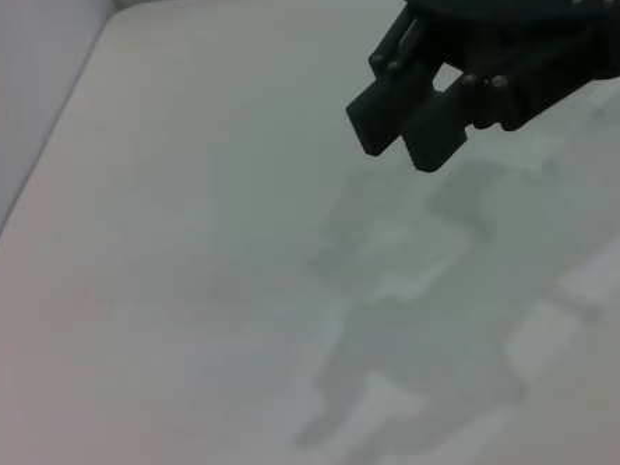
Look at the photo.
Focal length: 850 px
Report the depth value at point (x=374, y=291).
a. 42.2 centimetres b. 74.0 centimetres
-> a. 42.2 centimetres
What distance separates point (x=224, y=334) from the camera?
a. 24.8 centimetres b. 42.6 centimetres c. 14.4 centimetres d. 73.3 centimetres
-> b. 42.6 centimetres
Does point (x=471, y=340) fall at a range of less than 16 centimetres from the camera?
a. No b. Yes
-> a. No
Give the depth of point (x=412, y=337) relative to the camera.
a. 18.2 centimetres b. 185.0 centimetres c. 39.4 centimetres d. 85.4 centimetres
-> c. 39.4 centimetres
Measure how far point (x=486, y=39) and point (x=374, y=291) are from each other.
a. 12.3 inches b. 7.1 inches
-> b. 7.1 inches
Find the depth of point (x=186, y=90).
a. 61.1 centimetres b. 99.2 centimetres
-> a. 61.1 centimetres
